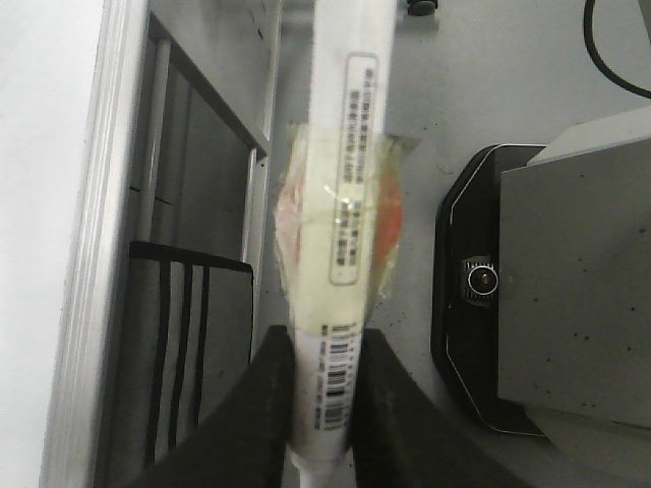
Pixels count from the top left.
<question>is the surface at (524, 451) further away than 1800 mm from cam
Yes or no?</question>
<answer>No.</answer>
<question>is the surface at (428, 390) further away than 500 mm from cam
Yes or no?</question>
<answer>Yes.</answer>
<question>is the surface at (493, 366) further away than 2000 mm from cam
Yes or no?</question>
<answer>No.</answer>
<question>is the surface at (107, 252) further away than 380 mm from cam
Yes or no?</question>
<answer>No.</answer>
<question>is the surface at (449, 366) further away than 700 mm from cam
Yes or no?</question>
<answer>Yes.</answer>
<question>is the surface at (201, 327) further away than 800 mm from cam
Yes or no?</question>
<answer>No.</answer>
